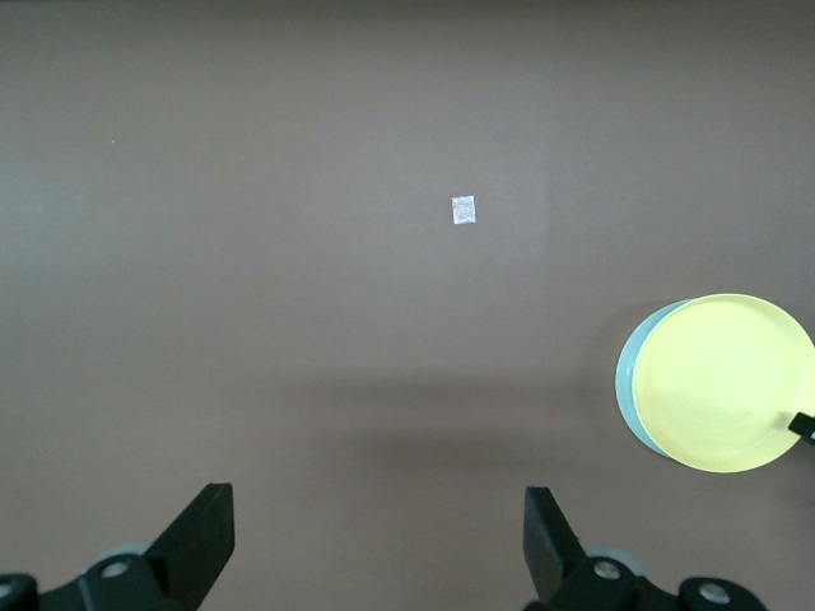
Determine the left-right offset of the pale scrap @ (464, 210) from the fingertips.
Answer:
right: 6.7 cm
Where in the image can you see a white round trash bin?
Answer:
not visible
